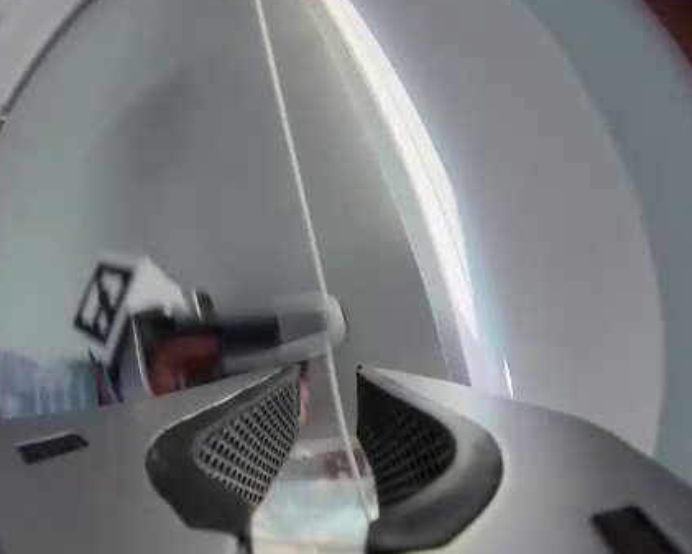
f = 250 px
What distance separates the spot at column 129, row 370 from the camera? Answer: 112 mm
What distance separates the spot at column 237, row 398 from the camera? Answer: 78 mm
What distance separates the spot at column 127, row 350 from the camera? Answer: 117 mm
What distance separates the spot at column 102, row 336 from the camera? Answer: 118 mm
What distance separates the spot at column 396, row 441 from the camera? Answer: 84 mm
